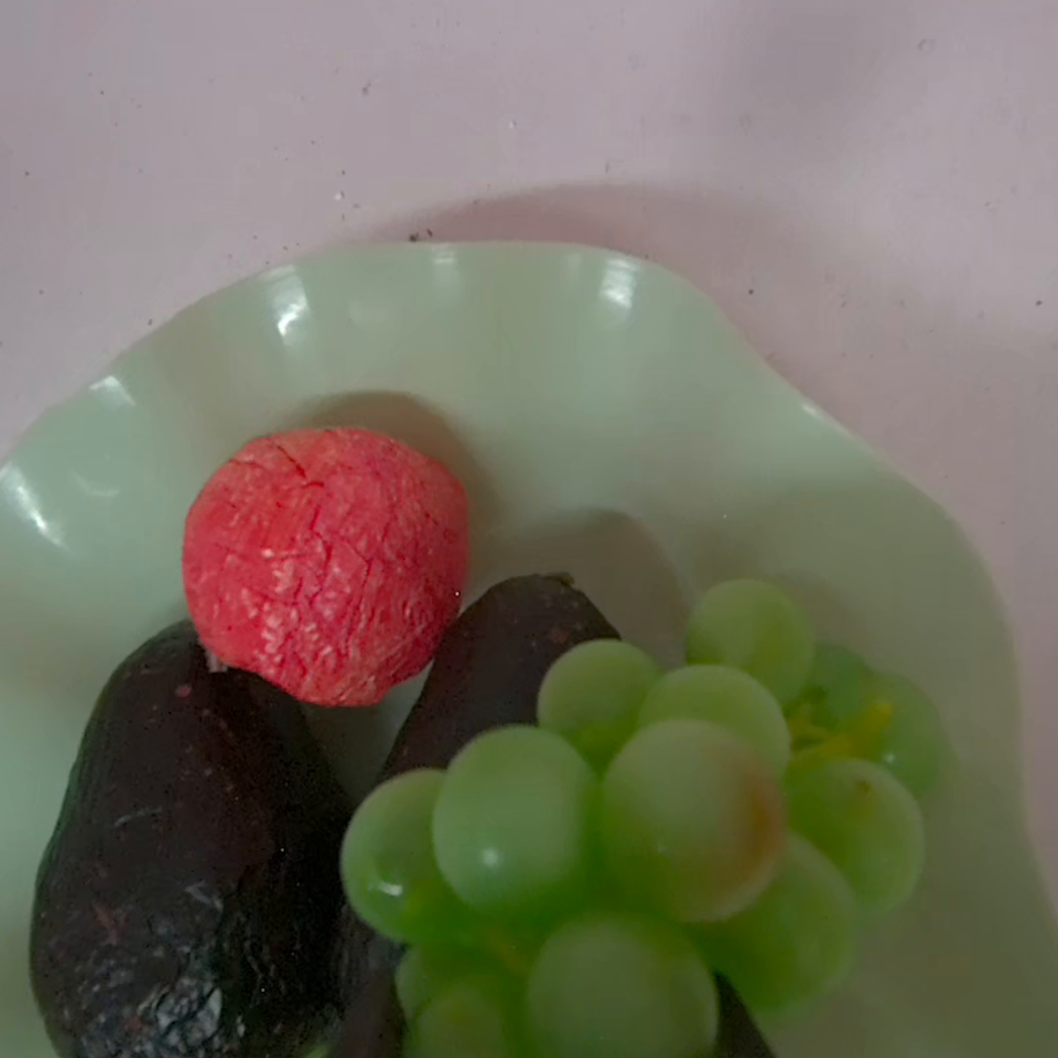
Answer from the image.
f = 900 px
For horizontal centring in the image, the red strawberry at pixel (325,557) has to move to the right.
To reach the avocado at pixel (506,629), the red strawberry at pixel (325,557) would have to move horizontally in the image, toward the right.
